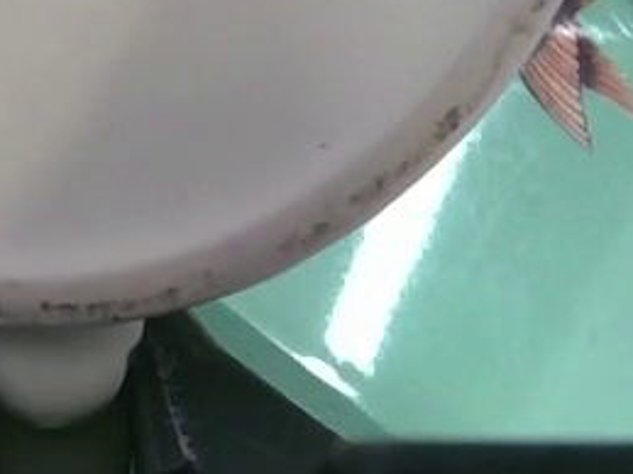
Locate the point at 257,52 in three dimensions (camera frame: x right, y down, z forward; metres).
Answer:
(-0.005, -0.015, 0.086)

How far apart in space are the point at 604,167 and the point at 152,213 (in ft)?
0.554

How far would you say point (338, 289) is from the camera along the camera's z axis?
0.793 feet

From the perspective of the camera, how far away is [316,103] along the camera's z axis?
0.088m

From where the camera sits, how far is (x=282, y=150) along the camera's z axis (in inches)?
3.49

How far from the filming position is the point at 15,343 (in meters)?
0.099

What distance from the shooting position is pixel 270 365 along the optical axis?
0.244 meters

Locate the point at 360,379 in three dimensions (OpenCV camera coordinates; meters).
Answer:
(0.008, 0.032, 0.250)

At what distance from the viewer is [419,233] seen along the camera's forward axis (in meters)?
0.240

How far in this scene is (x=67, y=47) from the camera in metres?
0.084

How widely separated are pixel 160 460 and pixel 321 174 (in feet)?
0.090

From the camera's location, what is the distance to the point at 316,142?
89 mm

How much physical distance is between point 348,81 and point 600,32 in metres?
0.155

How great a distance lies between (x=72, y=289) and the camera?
8.9 centimetres

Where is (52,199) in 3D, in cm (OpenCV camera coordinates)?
(-2.2, -0.3, 8.7)
